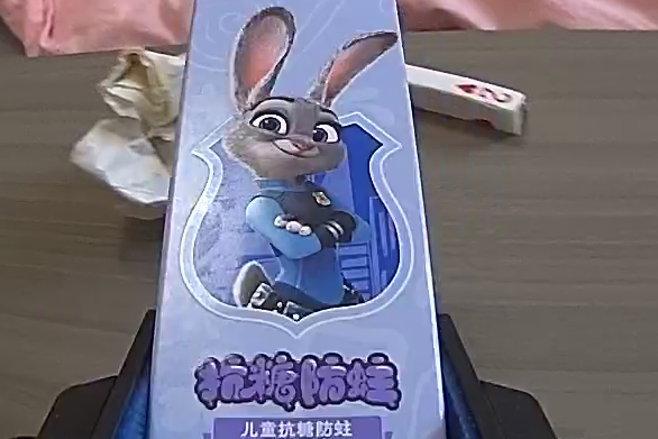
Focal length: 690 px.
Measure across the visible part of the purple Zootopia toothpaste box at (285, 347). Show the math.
Actual span ≈ 4.2 cm
Endpoints: (154, 347), (437, 347)
Span in pixels = 437 − 154 = 283 px
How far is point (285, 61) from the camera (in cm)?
13.2
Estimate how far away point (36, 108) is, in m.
0.346
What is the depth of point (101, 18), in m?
0.585
